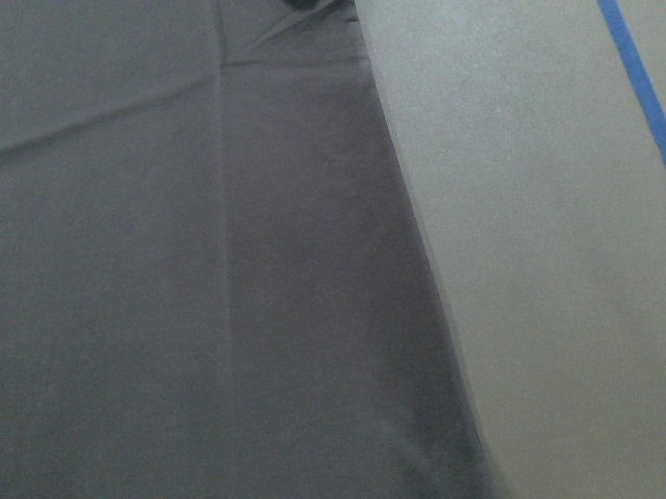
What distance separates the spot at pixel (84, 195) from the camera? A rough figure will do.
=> 14 inches.
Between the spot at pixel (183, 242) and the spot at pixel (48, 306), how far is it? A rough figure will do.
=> 4 inches.
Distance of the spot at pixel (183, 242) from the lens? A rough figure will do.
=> 13 inches.
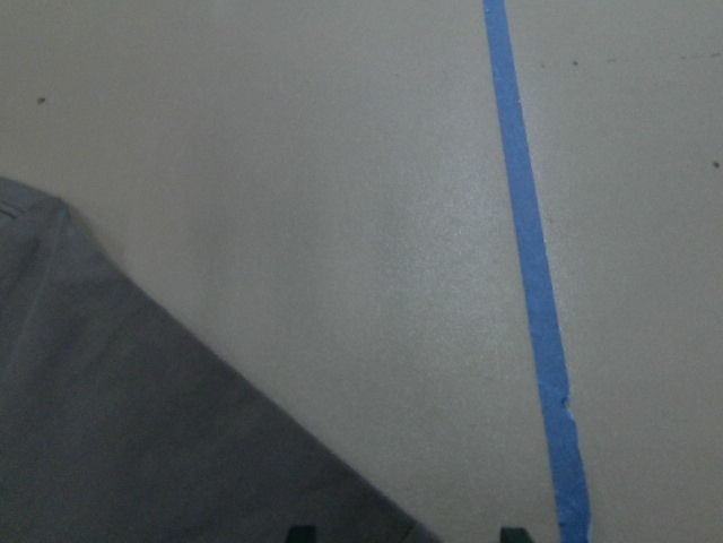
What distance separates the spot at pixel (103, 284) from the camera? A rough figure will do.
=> 8 inches.
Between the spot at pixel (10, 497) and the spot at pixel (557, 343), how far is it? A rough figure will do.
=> 7 inches.
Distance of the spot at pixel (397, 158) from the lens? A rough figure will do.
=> 9 inches.
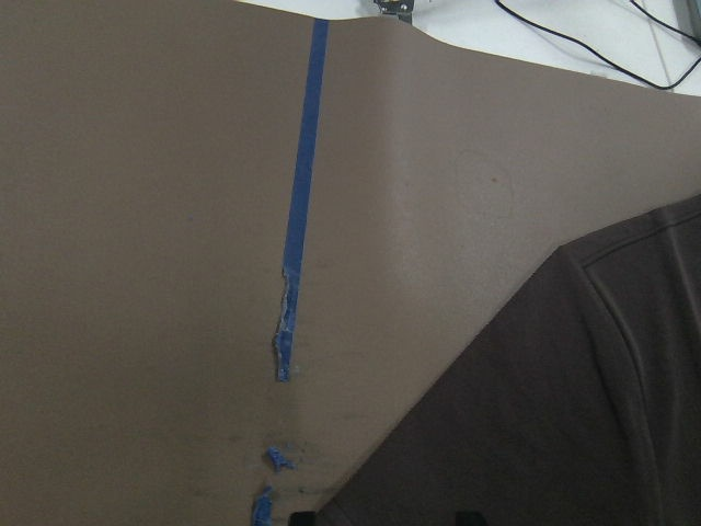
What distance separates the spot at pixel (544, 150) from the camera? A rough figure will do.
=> 14 inches.
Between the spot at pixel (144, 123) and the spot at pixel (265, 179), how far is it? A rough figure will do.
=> 3 inches.
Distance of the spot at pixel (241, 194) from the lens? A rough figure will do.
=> 11 inches.
